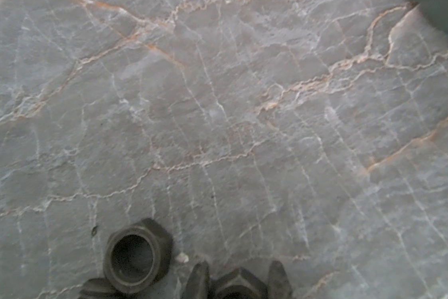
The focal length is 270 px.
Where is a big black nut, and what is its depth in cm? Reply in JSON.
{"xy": [138, 254], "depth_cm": 10.0}
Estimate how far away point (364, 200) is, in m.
0.102
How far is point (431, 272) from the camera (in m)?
0.096
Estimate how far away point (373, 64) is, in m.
0.112
